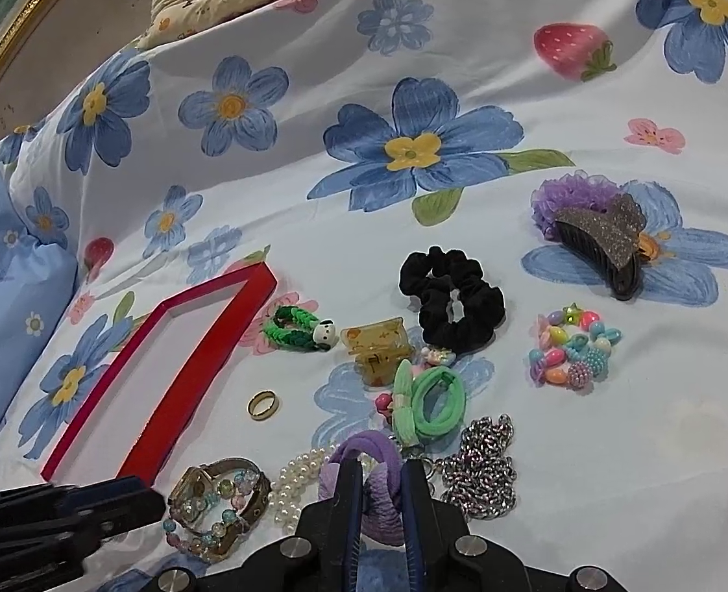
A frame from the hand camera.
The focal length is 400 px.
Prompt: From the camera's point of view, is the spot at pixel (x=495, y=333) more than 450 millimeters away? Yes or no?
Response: No.

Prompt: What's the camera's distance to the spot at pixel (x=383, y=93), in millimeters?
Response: 530 millimeters.

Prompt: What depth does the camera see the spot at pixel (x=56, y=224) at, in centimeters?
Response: 71.8 centimeters.

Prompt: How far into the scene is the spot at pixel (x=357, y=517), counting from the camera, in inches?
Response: 3.4 inches.

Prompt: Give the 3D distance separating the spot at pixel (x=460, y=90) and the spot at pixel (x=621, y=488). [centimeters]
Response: 53.2 centimeters.

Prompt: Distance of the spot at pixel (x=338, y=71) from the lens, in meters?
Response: 0.532 meters.

